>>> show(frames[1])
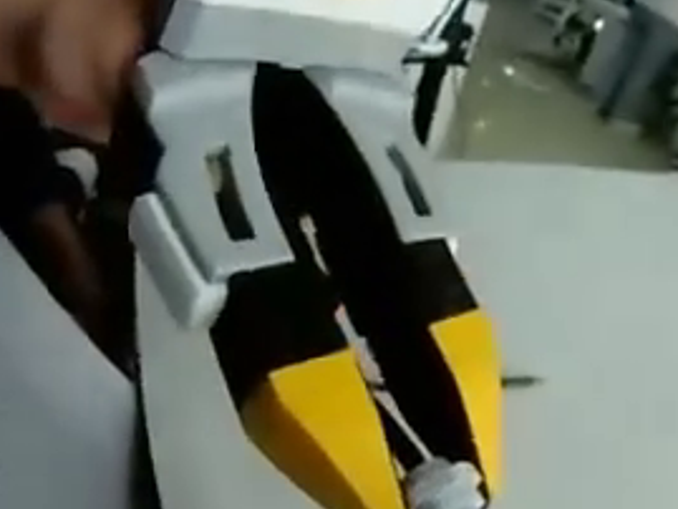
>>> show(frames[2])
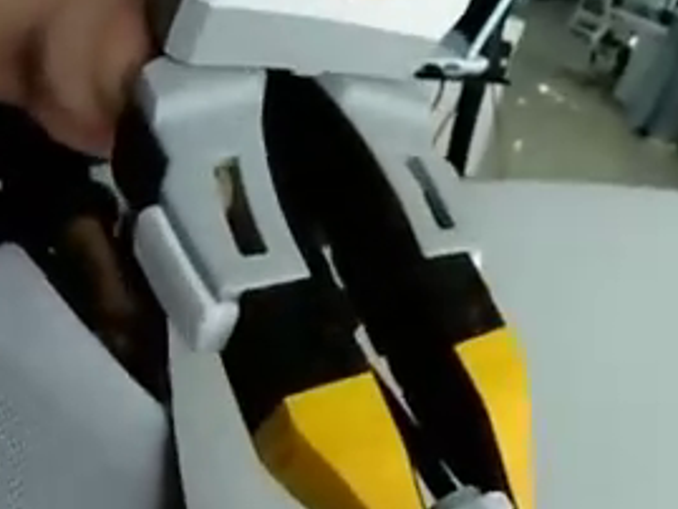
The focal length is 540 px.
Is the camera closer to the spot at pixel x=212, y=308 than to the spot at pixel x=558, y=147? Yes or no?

yes

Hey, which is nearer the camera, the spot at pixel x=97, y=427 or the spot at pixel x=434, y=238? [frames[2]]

the spot at pixel x=434, y=238

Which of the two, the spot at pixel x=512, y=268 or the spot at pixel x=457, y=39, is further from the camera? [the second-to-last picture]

the spot at pixel x=457, y=39

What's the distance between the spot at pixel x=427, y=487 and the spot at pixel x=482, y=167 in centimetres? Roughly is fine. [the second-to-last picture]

62 centimeters

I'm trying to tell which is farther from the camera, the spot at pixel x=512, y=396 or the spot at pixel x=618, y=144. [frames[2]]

the spot at pixel x=618, y=144

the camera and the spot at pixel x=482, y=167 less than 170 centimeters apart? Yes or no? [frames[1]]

yes

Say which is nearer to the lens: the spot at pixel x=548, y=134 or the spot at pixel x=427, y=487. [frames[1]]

the spot at pixel x=427, y=487

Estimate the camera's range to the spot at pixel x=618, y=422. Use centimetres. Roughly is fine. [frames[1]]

36 centimeters

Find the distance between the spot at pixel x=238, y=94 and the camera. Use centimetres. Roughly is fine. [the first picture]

14 centimeters

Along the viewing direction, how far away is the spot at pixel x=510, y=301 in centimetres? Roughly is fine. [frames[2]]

46 centimeters

